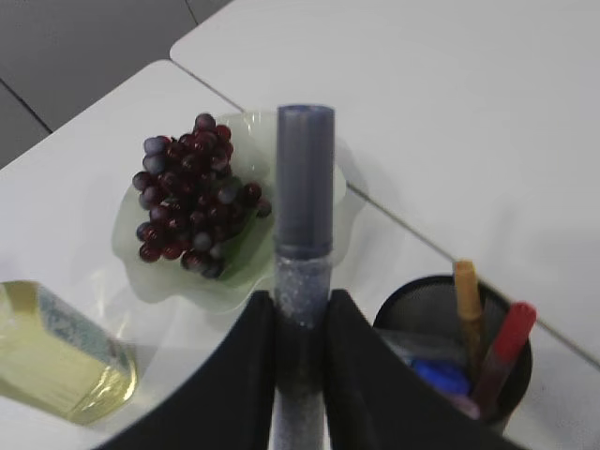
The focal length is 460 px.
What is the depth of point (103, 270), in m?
0.479
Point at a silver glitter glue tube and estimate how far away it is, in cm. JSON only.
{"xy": [305, 126], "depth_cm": 9.3}
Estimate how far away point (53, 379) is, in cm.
32.7
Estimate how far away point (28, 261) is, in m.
0.517
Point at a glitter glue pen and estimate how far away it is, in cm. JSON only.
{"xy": [502, 353], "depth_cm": 23.1}
